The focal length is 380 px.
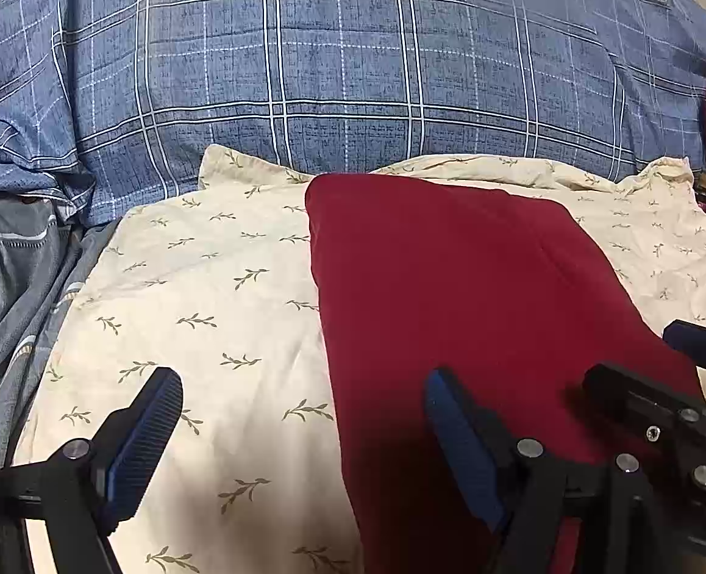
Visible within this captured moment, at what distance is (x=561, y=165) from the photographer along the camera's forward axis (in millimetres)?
424

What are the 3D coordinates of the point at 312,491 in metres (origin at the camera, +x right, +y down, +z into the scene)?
(-0.016, 0.093, 0.152)

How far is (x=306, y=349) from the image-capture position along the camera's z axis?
0.696 feet

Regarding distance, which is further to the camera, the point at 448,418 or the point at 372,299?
the point at 372,299

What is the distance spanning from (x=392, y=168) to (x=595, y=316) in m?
0.30

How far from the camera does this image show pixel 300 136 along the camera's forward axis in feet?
1.25

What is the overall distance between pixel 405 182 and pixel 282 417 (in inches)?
6.53

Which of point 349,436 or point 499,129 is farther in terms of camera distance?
point 499,129

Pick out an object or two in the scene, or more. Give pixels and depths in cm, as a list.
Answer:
- cream pillow (212,299): 24.2 cm

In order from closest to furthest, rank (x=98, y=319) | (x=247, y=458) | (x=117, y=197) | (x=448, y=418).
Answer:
(x=448, y=418) < (x=247, y=458) < (x=98, y=319) < (x=117, y=197)

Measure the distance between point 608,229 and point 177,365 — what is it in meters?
0.42

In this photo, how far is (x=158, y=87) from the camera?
0.33m

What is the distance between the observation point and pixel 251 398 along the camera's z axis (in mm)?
187

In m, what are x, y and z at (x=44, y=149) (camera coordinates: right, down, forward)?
(-0.358, -0.162, 0.309)

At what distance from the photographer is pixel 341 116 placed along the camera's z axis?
0.38m

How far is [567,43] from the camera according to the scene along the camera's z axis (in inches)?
14.32

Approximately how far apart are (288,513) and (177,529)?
0.05 m

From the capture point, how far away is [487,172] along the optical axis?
406 mm
